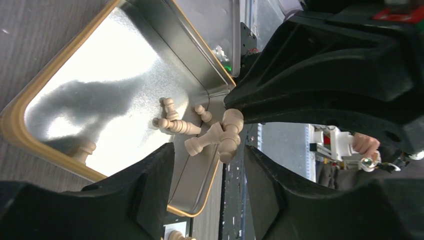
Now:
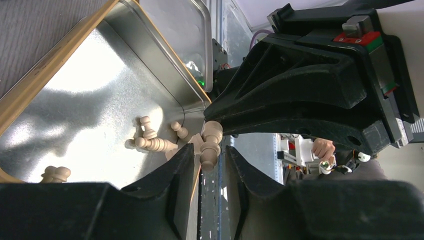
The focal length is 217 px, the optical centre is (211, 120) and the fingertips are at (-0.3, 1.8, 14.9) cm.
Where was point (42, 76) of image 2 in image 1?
[62, 56]
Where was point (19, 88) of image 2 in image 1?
[46, 67]
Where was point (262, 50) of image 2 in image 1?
[288, 31]
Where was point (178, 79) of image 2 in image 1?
[204, 63]
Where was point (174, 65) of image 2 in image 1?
[199, 49]
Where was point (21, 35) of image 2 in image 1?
[54, 17]
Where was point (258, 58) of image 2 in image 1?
[283, 41]
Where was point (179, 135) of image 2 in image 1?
[203, 119]
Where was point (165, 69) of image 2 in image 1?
[190, 53]
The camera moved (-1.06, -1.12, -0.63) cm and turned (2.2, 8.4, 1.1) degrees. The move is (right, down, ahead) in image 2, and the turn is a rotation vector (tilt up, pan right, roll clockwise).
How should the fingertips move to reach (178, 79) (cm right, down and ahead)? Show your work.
In image 1: (204, 63)
Lens distortion: small
With the camera's turn undone = (204, 63) rotated by (-2.2, -8.4, -1.1) degrees = (171, 71)
Shift in y = 71 - 79 = -8 px, too small to triangulate
Depth by eye ≈ 28.9 cm
Right of the camera = (x - centre x) * depth / focal length = (178 - 211) * 28.9 / 217 = -4.4 cm
Down from the camera = (y - centre y) * depth / focal length = (79 - 120) * 28.9 / 217 = -5.5 cm
From the fingertips = (right, down, depth) - fingertips = (-4.4, -5.5, 28.9) - (-0.3, 1.8, 14.9) = (-4.1, -7.3, 14.0) cm
Would closing now pinch that exact spot? no
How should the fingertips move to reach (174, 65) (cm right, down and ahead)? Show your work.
In image 1: (199, 49)
Lens distortion: small
With the camera's turn undone = (199, 49) rotated by (-2.2, -8.4, -1.1) degrees = (166, 57)
Shift in x = 166 - 174 = -8 px, too small to triangulate
Depth by eye ≈ 27.0 cm
Right of the camera = (x - centre x) * depth / focal length = (174 - 211) * 27.0 / 217 = -4.6 cm
Down from the camera = (y - centre y) * depth / focal length = (65 - 120) * 27.0 / 217 = -6.8 cm
From the fingertips = (right, down, depth) - fingertips = (-4.6, -6.8, 27.0) - (-0.3, 1.8, 14.9) = (-4.3, -8.6, 12.1) cm
Would closing now pinch that exact spot? no
